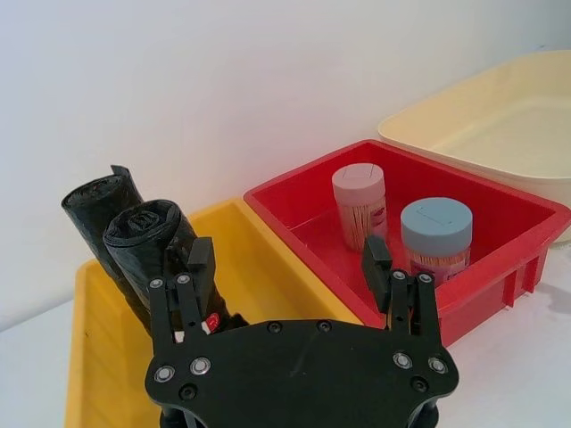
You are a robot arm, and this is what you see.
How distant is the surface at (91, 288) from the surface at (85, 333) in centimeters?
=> As the crow flies, the surface at (85, 333) to the surface at (91, 288) is 7.0 cm.
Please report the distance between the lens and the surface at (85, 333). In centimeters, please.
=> The surface at (85, 333) lies at roughly 24.8 cm from the camera.
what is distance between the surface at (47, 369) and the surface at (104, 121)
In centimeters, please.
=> The actual distance between the surface at (47, 369) and the surface at (104, 121) is close to 23.9 cm.
